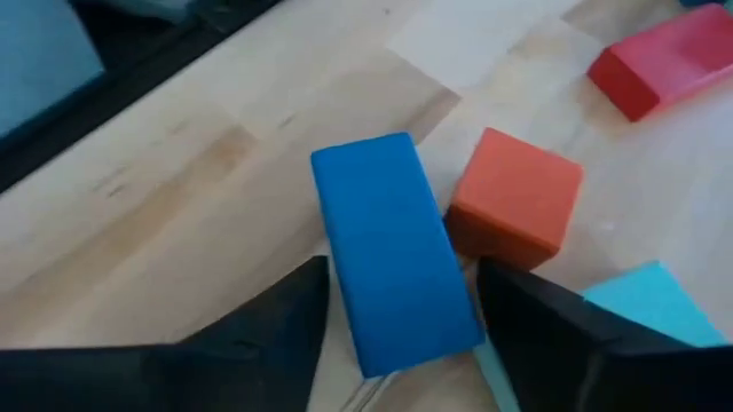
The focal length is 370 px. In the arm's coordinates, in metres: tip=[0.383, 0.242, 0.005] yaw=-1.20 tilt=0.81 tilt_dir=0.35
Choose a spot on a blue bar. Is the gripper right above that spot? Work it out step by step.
Blue bar: at (394, 269)
Spot straight below the gripper: (410, 270)
Gap right in the picture ≈ -0.006 m
Gap up in the picture ≈ -0.006 m
Picture right, in the arm's axes = (cos(yaw), sin(yaw)) = (cos(-1.20), sin(-1.20)) = (0.362, -0.932)
Picture up, in the arm's axes = (-sin(yaw), cos(yaw)) = (0.932, 0.362)
Move = gap right · picture right + gap up · picture up = -0.006 · (0.362, -0.932) + (-0.006) · (0.932, 0.362) = (-0.008, 0.003) m
New position = tip + move = (0.383, 0.242) + (-0.008, 0.003) = (0.375, 0.245) m
Length of the move = √((-0.008)² + 0.003²) = 0.009 m
Lined up (within 0.02 m)? 0.009 < 0.02, so yes
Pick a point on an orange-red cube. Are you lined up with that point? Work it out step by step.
Orange-red cube: at (517, 206)
Spot straight below the gripper: (410, 270)
Gap right in the picture ≈ 0.026 m
Gap up in the picture ≈ 0.011 m
Picture right, in the arm's axes = (cos(yaw), sin(yaw)) = (cos(-1.20), sin(-1.20)) = (0.362, -0.932)
Picture up, in the arm's axes = (-sin(yaw), cos(yaw)) = (0.932, 0.362)
Move = gap right · picture right + gap up · picture up = 0.026 · (0.362, -0.932) + 0.011 · (0.932, 0.362) = (0.020, -0.020) m
New position = tip + move = (0.383, 0.242) + (0.020, -0.020) = (0.403, 0.222) m
Length of the move = √(0.020² + (-0.020)²) = 0.028 m
Lined up (within 0.02 m)? 0.028 ≥ 0.02, so no
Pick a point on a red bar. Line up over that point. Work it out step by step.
Red bar: at (676, 57)
Spot straight below the gripper: (410, 270)
Gap right in the picture ≈ 0.102 m
Gap up in the picture ≈ 0.080 m
Picture right, in the arm's axes = (cos(yaw), sin(yaw)) = (cos(-1.20), sin(-1.20)) = (0.362, -0.932)
Picture up, in the arm's axes = (-sin(yaw), cos(yaw)) = (0.932, 0.362)
Move = gap right · picture right + gap up · picture up = 0.102 · (0.362, -0.932) + 0.080 · (0.932, 0.362) = (0.111, -0.066) m
New position = tip + move = (0.383, 0.242) + (0.111, -0.066) = (0.494, 0.176) m
Length of the move = √(0.111² + (-0.066)²) = 0.129 m
Lined up to begin with (within 0.02 m)? 0.129 ≥ 0.02, so no
